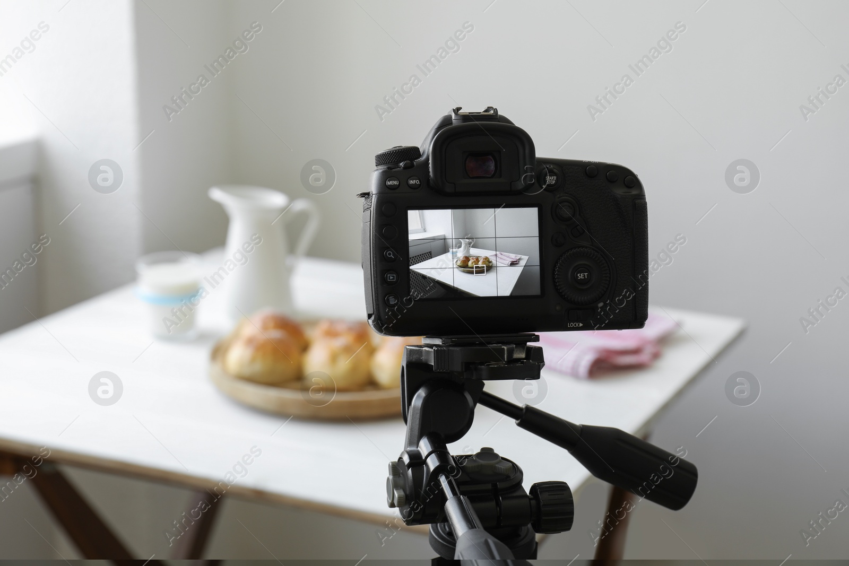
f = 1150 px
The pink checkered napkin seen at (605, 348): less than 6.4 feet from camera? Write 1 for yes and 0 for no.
1

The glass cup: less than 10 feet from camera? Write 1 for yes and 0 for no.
1

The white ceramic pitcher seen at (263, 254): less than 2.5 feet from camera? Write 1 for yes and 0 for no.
0

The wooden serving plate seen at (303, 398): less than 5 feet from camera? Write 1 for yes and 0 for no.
1

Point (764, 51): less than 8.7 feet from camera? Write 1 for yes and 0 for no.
1

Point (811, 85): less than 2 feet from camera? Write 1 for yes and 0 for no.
0

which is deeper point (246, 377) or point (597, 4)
point (597, 4)

